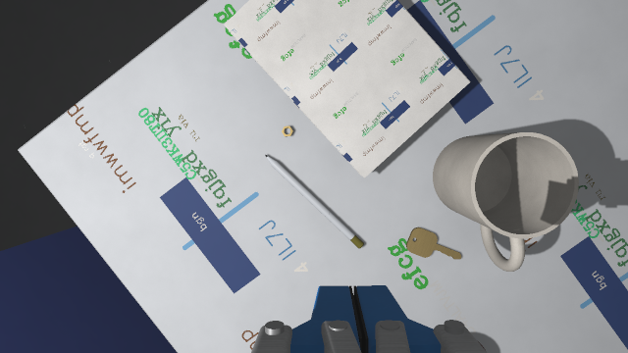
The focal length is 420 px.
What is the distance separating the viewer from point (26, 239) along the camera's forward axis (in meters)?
1.23

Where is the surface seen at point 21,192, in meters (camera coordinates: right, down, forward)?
(-0.855, 0.047, 1.222)

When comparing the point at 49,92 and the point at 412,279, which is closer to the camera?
the point at 412,279

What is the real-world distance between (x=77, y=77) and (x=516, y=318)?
1.25m

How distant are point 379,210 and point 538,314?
0.613ft

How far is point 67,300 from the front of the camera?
775 mm

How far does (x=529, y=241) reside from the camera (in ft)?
1.33

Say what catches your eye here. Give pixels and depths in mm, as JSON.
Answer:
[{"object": "book", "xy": [351, 69], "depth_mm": 367}, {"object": "nut", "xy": [287, 127], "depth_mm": 395}, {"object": "pen", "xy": [315, 202], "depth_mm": 397}, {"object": "mug", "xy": [507, 187], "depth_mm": 397}, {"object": "key", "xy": [427, 244], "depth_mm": 402}]

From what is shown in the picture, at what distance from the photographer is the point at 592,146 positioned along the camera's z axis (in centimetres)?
39.7

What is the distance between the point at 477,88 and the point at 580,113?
10.0 cm

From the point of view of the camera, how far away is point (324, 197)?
1.327 ft

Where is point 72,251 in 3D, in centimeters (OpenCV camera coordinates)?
(-50.5, 15.7, 87.4)

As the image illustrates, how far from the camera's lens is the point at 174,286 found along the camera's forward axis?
41.3 cm

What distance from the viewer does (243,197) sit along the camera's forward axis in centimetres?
40.6

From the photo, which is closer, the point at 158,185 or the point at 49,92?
the point at 158,185

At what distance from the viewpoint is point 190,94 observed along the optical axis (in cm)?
39.9

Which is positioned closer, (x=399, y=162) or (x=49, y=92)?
(x=399, y=162)

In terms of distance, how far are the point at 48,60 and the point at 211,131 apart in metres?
1.07
